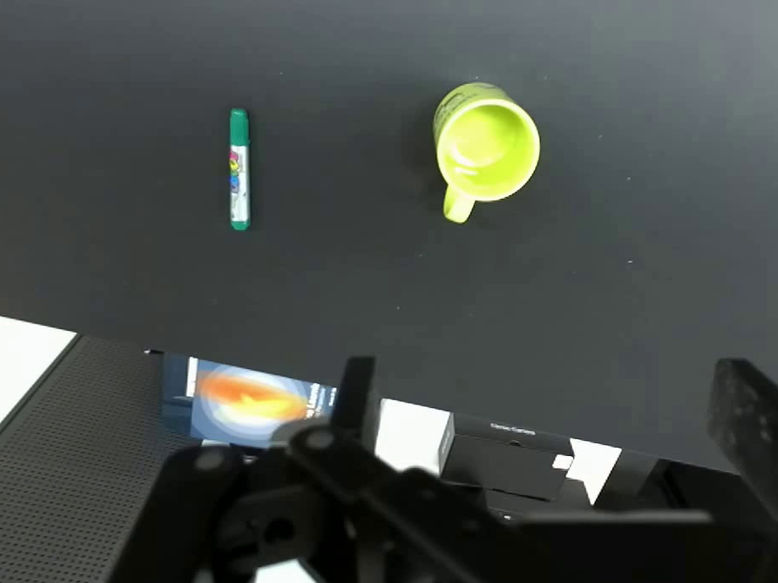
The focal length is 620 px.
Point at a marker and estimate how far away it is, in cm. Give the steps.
Position in the image: (238, 117)
Edges: (238, 108), (240, 229)
Size in pixels = √((240 - 238)² + (229 - 108)²) = 121 px
True size ≈ 11.9 cm
Depth = focal length · true size / size in pixels = 620 · 11.9 / 121 = 61.0 cm
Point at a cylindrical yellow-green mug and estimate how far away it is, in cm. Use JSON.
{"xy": [482, 128], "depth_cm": 56.7}
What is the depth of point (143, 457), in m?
1.193
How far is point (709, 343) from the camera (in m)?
0.755
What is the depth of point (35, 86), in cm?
57.2
